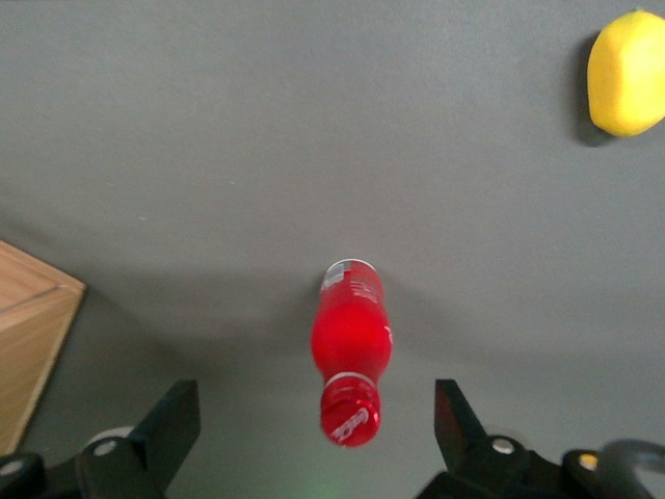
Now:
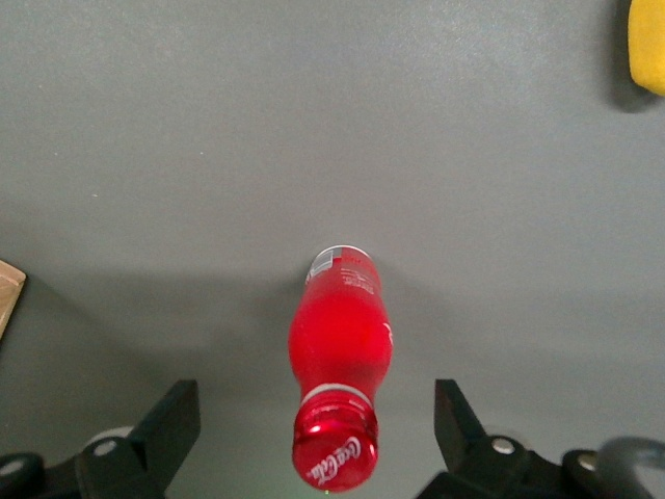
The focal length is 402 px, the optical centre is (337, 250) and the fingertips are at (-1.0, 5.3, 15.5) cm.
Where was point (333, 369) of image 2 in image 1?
[347, 361]
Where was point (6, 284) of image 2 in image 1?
[70, 293]
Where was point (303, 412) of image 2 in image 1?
[327, 391]
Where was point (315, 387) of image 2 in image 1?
[335, 374]
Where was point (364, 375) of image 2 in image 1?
[370, 366]
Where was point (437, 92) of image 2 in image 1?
[430, 130]
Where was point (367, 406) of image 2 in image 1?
[372, 388]
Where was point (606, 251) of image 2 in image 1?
[576, 260]
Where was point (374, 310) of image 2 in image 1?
[378, 316]
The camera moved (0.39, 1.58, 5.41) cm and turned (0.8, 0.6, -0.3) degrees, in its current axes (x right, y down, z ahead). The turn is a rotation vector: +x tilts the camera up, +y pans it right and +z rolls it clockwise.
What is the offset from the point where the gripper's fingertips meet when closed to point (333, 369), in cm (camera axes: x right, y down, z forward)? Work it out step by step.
Same point in image 1: (347, 361)
Lens distortion: small
Corrected for the turn = (347, 361) rotated by (-0.8, -0.6, 0.3) degrees = (342, 367)
Shift in x = 342 − 333 = 9 px, too small to triangulate
Depth ≈ 15.8 cm
Right of the camera = (x − centre x) × depth / focal length = (333 − 337) × 15.8 / 402 = -0.2 cm
Down from the camera = (y − centre y) × depth / focal length = (369 − 250) × 15.8 / 402 = 4.7 cm
Offset = (right, down, depth) − fingertips = (-0.2, 4.7, 15.8) − (-1.0, 5.3, 15.5) = (0.8, -0.6, 0.3) cm
Between the fingers? yes
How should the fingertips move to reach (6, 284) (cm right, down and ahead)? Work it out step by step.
Same point in image 1: (70, 293)
Lens distortion: small
Corrected for the turn = (70, 293) rotated by (-0.8, -0.6, 0.3) degrees = (63, 298)
Shift in x = 63 − 6 = 57 px
Pixels from centre = 63 − 337 = -274 px
Depth = (focal length × move right − pixels from centre × move ahead) / shift = (402 × 0.39 − (-274) × 5.41) / 57 = (156.78 − (-1482.34)) / 57 = 1639.12 / 57 = 28.8 cm
Right of the camera ≈ -24.0 cm
Down from the camera ≈ 2.5 cm
Offset = (right, down, depth) − fingertips = (-24.0, 2.5, 28.8) − (-1.0, 5.3, 15.5) = (-23.0, -2.8, 13.3) cm
Between the fingers? no
